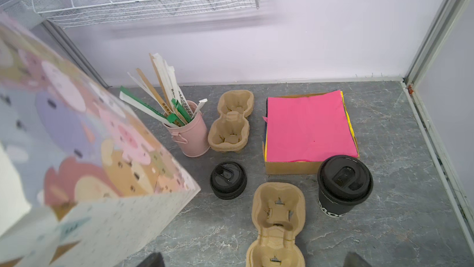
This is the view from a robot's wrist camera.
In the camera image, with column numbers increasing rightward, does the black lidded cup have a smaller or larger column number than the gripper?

larger

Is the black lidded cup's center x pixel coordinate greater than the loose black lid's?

yes

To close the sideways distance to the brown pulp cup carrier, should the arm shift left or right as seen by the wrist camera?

right

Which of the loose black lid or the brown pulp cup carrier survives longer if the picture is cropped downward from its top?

the brown pulp cup carrier

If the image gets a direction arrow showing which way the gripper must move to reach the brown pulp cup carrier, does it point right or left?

right

